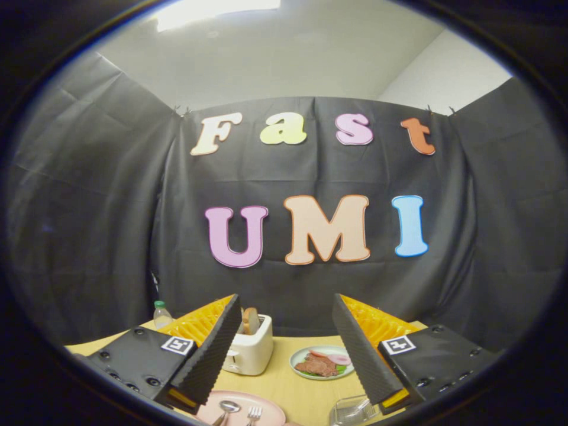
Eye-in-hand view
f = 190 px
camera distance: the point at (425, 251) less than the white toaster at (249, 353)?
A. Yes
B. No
B
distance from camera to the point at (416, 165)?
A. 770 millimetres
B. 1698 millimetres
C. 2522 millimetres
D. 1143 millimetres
A
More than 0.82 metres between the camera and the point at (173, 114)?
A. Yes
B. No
A
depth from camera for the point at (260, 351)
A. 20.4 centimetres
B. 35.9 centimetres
B
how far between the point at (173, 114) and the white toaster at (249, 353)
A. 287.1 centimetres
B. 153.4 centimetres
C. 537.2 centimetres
B
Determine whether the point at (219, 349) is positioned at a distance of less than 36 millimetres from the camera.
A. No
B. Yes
A
